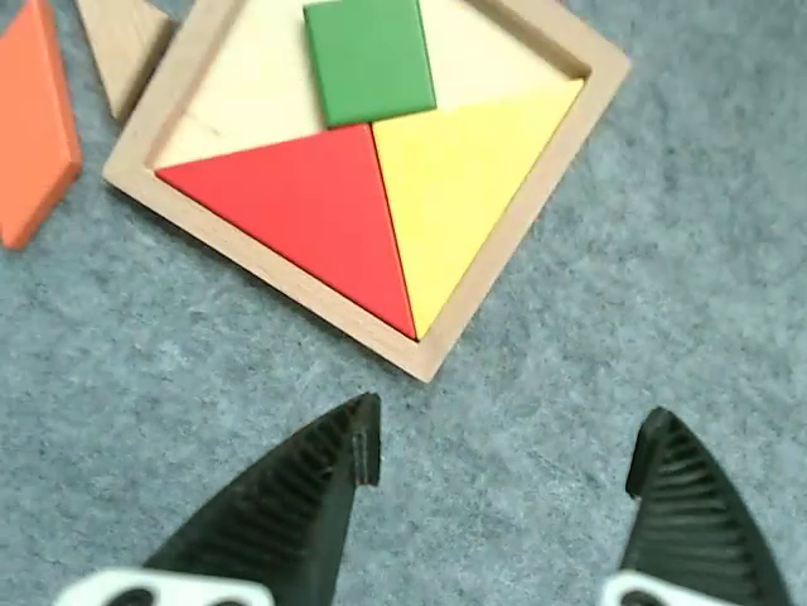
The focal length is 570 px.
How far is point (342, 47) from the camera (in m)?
0.173
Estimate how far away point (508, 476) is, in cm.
20.3
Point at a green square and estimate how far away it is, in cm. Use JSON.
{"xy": [368, 43], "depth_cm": 17.3}
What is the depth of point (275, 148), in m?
0.177
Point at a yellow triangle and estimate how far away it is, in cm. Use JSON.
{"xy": [455, 167], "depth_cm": 18.0}
